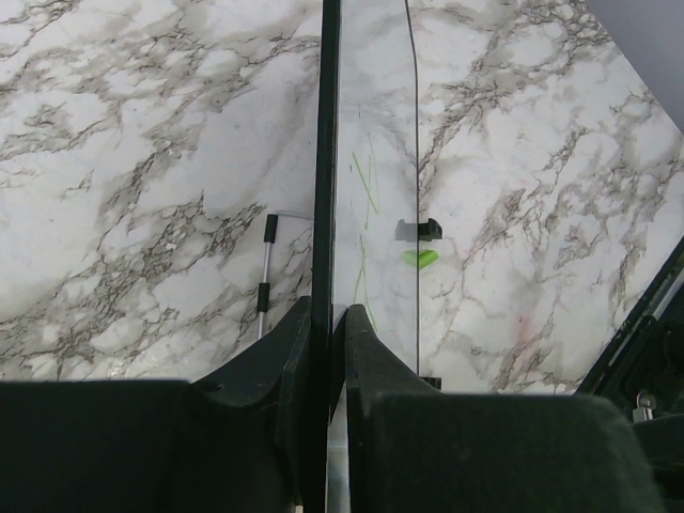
Query: What's the distance from my viewpoint to the point at x=521, y=202?
Options: 49.1 cm | 13.4 cm | 25.6 cm | 94.2 cm
Result: 49.1 cm
Query: I want to know how far the point at x=658, y=204 is from the camera.
Options: 56.5 cm | 17.5 cm | 31.5 cm
Result: 56.5 cm
Query: Checking: how far is the point at x=171, y=200 from my camera right now?
Options: 36.8 cm | 76.3 cm | 53.0 cm
Result: 36.8 cm
Query: Quick check: how far is the point at x=417, y=215 from the point at x=177, y=336?
Options: 52.8 cm | 25.9 cm
Result: 25.9 cm
Query: At what distance from the camera does the point at x=417, y=215 appear?
Options: 43.9 cm | 73.0 cm
Result: 43.9 cm
Query: What is the depth value of the point at x=661, y=257?
Options: 55.0 cm | 115.1 cm
Result: 55.0 cm
